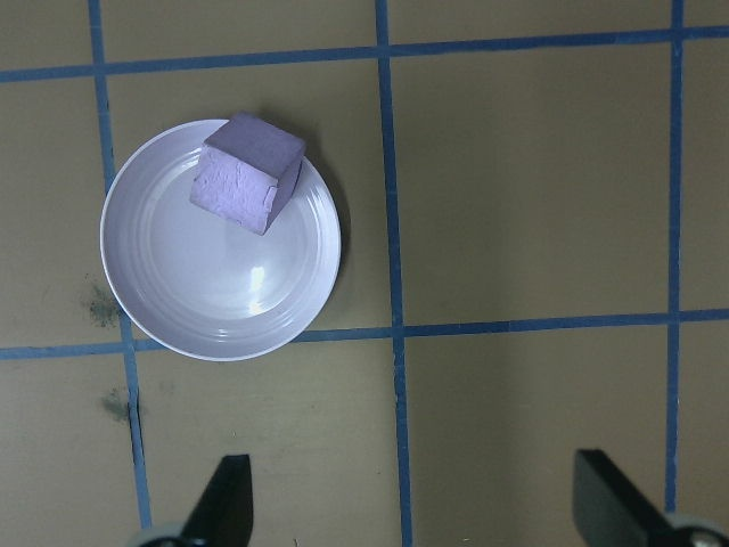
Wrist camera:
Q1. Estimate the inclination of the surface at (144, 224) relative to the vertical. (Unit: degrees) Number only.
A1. 67

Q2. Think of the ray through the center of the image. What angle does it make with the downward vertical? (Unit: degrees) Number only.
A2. 7

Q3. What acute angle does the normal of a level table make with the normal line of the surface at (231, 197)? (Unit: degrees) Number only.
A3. 32

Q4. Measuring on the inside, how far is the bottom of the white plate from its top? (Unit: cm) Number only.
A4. 2.2

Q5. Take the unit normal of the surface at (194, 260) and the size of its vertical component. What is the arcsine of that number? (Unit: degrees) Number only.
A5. 88

